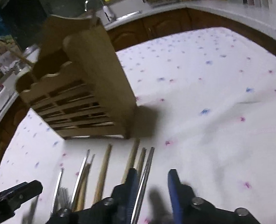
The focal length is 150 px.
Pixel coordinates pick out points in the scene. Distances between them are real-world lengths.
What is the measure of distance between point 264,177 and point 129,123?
0.169 metres

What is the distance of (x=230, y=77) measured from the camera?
0.649 ft

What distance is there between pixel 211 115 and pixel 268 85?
11.2 centimetres

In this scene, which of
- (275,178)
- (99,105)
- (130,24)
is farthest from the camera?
(130,24)

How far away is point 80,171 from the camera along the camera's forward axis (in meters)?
0.179

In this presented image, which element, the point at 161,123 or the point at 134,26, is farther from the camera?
the point at 134,26

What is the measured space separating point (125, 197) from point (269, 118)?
0.173 meters

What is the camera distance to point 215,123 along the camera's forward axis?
153 mm

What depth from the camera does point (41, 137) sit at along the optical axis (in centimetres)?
29.2

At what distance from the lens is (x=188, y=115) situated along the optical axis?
0.178 metres

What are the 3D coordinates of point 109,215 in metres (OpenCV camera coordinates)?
(-0.016, 0.053, 0.065)

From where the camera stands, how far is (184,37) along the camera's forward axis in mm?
400

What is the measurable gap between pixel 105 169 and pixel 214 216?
136mm

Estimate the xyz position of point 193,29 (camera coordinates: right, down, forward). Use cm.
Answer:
(41.3, -67.7, 101.5)

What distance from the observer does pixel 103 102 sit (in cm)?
15.4

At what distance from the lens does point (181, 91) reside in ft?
0.708

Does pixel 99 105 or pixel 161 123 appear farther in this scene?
pixel 161 123
